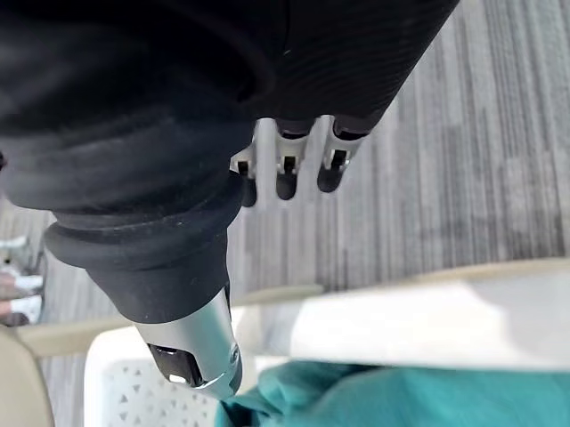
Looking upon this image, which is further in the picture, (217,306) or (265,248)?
(265,248)

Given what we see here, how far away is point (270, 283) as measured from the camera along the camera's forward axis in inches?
31.05

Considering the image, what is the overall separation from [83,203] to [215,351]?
7.1cm

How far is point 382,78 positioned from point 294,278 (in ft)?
2.296

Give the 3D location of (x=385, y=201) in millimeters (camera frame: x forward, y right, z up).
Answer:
(603, 243, 49)

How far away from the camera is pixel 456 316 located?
10.6 cm

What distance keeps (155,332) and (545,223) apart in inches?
23.07

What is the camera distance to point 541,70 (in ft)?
1.485

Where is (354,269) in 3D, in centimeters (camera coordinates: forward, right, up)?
(62.8, 18.1, -10.9)

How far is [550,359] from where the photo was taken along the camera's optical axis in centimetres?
9.3

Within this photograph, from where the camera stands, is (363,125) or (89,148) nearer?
(89,148)

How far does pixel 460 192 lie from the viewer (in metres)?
0.513

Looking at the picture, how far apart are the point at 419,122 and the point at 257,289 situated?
60.5 cm

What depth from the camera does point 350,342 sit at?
0.387 ft

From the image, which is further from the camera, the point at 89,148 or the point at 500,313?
the point at 500,313

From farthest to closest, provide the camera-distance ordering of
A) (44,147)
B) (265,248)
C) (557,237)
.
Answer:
(265,248) → (557,237) → (44,147)

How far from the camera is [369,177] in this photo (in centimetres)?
63.6

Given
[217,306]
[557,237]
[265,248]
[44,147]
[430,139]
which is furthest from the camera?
[265,248]

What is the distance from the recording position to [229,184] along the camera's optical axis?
62 millimetres

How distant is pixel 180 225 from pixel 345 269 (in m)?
0.624

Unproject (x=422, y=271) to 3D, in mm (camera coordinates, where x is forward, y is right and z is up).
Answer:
(537, 292, -97)

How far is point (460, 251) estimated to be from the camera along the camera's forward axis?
0.499 metres
